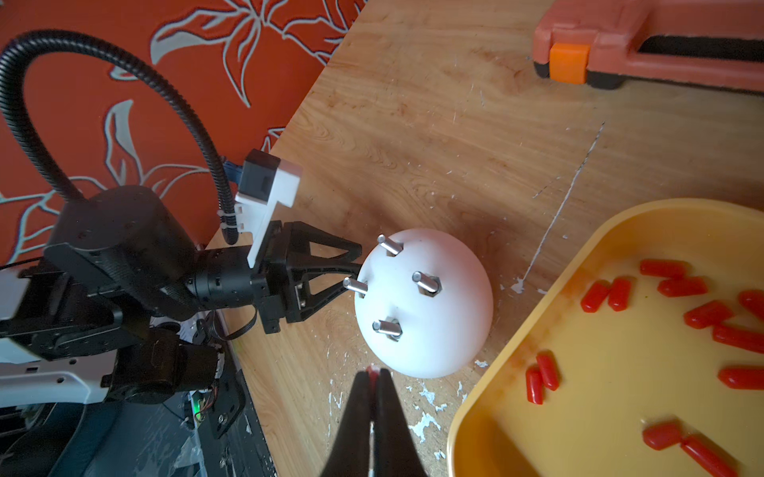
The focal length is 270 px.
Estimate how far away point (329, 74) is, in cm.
58.5
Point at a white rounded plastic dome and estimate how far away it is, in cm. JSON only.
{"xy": [444, 322], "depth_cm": 18.5}
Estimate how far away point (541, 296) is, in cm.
24.5
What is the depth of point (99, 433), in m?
0.58
